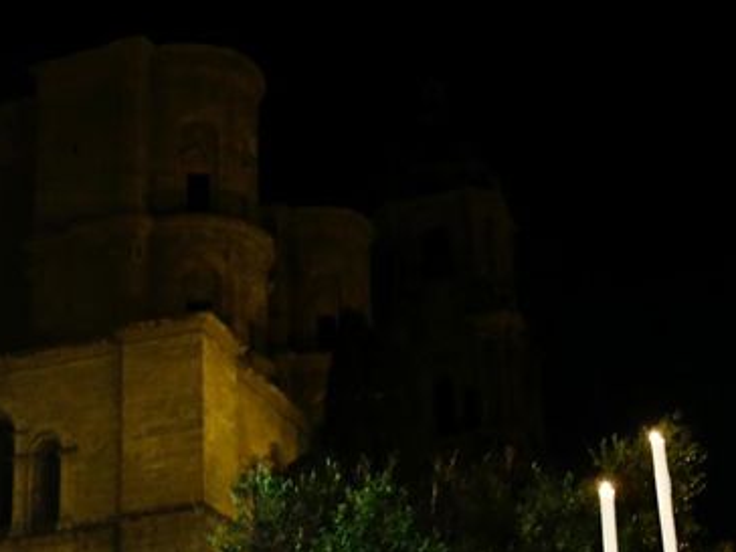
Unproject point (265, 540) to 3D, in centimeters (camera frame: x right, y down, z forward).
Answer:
(-187, 483, 2438)

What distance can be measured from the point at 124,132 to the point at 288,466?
1094cm

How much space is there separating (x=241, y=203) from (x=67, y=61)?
672 centimetres

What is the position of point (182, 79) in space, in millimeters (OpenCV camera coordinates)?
(-5307, -5548, 39255)

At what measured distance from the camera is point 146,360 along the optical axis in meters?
31.4

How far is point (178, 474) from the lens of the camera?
29.9m

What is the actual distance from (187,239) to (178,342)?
19.8 feet

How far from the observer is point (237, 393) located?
3258cm

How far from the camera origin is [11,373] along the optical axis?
107ft

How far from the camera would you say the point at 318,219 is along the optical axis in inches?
1854

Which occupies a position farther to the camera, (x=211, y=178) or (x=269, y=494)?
(x=211, y=178)

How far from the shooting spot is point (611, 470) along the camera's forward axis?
980 inches

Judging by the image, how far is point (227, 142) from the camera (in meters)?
39.0

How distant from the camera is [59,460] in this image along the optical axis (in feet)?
103

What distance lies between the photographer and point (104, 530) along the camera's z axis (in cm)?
3003

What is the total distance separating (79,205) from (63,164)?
1.57 metres

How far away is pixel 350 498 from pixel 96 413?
10.2 meters

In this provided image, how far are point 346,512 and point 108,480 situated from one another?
29.7 feet

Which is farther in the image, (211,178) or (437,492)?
(211,178)

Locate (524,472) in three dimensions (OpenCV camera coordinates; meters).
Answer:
(3.71, 4.67, 32.13)
